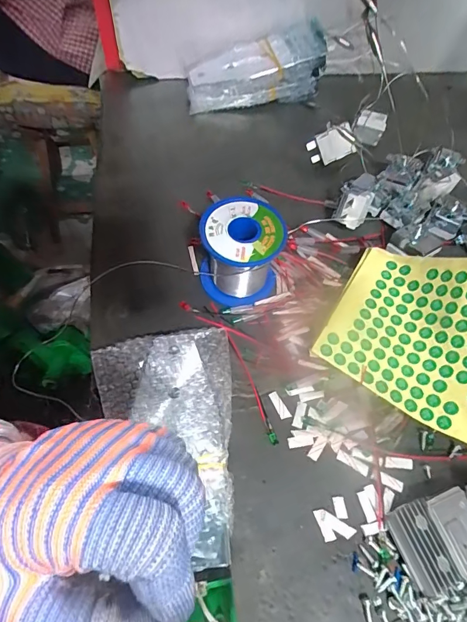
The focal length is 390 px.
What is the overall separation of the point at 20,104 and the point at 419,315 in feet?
3.407

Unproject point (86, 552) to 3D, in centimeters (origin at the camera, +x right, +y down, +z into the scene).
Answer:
(-4.5, 7.5, 12.0)

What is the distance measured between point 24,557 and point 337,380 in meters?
0.225

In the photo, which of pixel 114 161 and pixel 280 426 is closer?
pixel 280 426

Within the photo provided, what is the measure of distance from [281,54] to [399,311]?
0.335 metres

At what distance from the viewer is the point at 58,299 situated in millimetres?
919

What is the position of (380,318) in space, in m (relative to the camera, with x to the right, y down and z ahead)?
(0.120, 0.006, 0.316)

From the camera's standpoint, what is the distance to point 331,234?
1.224 ft

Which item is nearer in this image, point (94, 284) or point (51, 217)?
point (94, 284)

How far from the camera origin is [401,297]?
32.9 cm

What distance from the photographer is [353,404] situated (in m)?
0.287

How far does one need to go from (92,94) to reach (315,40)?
0.665m

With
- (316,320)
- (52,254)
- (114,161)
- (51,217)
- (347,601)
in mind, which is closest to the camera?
(347,601)

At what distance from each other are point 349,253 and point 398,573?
25.1cm

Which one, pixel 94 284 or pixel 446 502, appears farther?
pixel 94 284

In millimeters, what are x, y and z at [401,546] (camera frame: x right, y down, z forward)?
(105, 146, 242)

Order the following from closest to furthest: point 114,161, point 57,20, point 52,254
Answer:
point 114,161 < point 57,20 < point 52,254

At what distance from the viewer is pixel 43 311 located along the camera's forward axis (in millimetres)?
911

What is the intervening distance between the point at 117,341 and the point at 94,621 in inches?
7.52

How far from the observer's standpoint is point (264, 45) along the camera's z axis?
47.3 cm

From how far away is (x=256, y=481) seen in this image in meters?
0.260

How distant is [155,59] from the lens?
55.4 cm

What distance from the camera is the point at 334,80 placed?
49.5 centimetres
